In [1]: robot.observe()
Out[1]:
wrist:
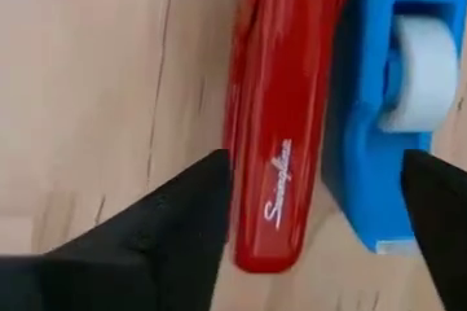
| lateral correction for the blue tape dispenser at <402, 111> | right |
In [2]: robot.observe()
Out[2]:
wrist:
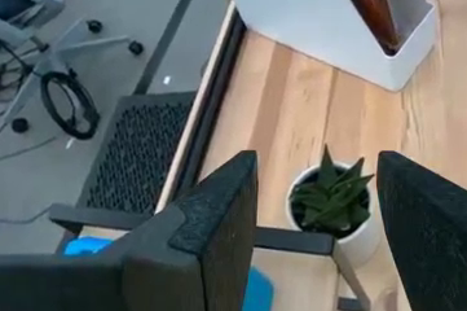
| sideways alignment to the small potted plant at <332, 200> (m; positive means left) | -0.029 |
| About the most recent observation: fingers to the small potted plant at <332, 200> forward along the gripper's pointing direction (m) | 0.196 |
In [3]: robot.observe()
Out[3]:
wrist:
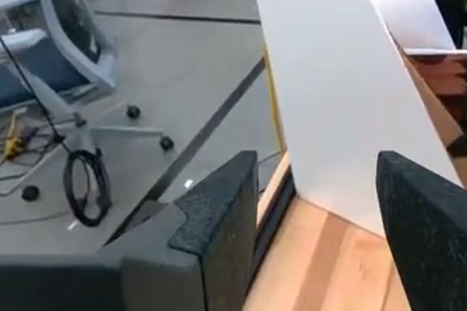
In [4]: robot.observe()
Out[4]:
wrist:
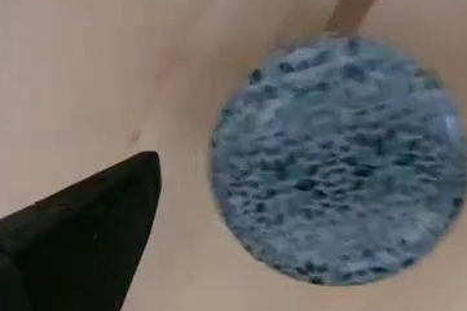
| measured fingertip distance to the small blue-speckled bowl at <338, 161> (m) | 0.017 |
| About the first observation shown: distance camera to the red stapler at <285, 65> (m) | 0.164 |
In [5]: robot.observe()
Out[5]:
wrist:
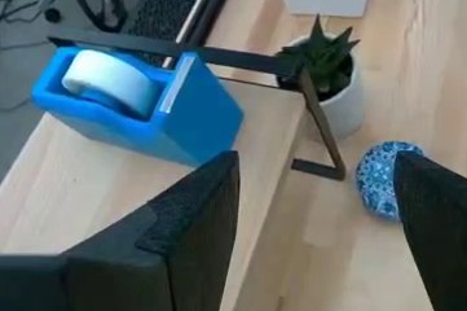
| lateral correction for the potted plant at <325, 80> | right |
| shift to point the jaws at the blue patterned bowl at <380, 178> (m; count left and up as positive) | -0.066, -0.116 |
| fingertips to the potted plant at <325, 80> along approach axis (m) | 0.227 |
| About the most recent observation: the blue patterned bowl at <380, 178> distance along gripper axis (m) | 0.191 |
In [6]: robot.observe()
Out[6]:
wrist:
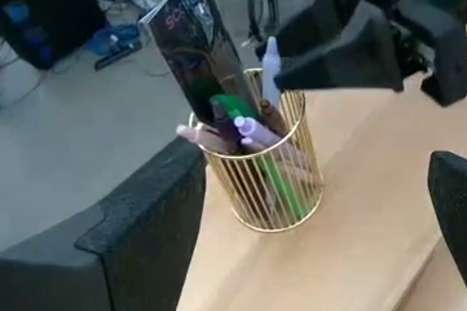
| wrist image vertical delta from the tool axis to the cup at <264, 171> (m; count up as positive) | -0.088 |
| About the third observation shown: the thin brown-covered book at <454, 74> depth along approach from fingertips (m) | 0.253 |
